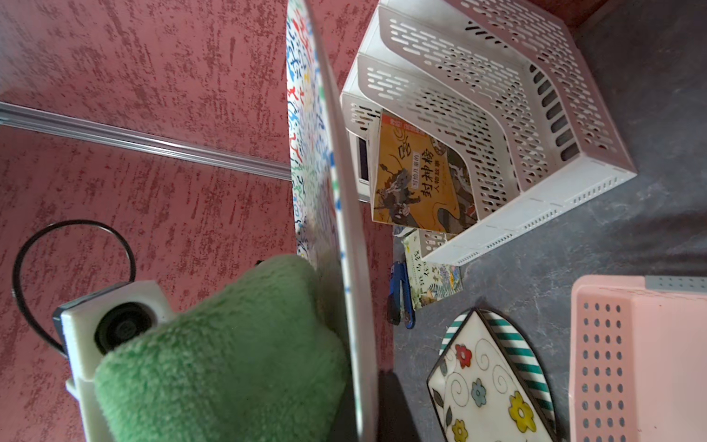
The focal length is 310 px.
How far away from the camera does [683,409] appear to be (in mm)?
276

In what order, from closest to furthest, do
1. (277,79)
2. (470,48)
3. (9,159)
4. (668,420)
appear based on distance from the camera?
(668,420), (470,48), (277,79), (9,159)

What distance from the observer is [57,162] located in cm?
74.5

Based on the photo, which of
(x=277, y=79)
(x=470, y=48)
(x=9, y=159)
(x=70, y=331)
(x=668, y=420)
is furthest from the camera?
(x=9, y=159)

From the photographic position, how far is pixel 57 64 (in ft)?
1.945

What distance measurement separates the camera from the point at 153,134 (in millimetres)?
797

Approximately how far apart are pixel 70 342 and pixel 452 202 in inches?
18.45

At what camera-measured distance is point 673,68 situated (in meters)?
0.316

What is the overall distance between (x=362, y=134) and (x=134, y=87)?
1.547 ft

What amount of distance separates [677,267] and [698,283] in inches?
3.90

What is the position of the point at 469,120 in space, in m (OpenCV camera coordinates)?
(0.205, -0.165, 0.536)

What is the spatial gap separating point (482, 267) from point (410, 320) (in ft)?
0.850

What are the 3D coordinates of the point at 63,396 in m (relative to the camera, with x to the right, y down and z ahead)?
(-0.560, 0.316, 0.642)

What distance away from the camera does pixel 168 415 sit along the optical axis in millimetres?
76

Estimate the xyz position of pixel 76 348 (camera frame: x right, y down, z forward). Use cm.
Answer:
(-10.6, 4.6, 12.7)

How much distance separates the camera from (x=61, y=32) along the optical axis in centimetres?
52.3

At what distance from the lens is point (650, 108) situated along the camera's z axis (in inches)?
13.10

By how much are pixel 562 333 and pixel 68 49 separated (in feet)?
2.901

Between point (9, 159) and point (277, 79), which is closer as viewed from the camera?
point (277, 79)

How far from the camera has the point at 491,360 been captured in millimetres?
489

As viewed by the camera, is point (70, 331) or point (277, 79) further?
point (277, 79)

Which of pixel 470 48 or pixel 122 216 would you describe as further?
pixel 122 216

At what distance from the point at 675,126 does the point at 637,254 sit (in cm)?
13.1
